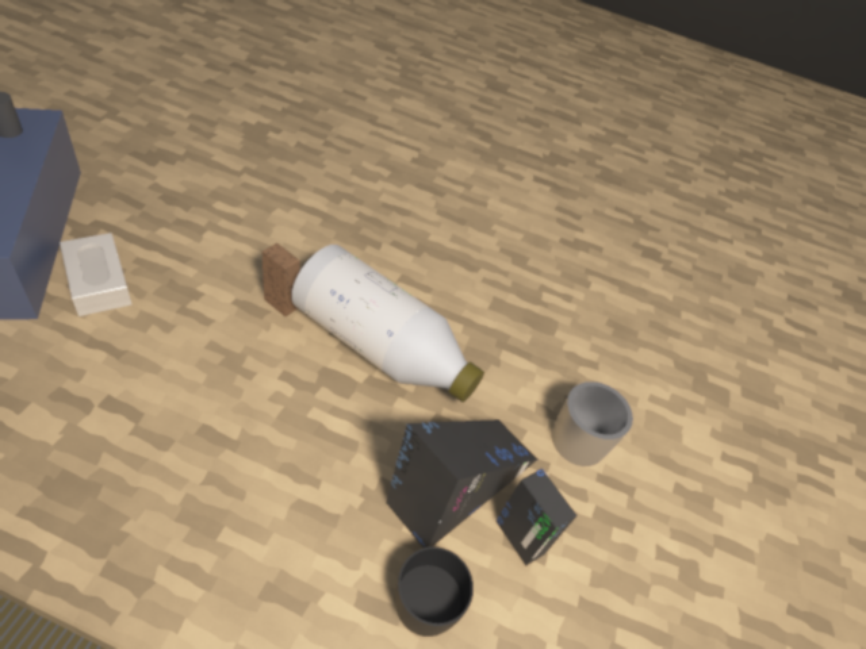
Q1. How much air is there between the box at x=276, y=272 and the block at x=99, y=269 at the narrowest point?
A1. 11 cm

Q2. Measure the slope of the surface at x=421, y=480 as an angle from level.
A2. 90 deg

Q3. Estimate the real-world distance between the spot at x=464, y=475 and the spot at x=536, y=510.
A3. 7 cm

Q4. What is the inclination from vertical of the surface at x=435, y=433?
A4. 47 deg

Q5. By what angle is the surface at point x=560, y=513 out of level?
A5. 1 deg

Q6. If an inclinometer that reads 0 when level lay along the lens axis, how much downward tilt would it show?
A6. 49 deg

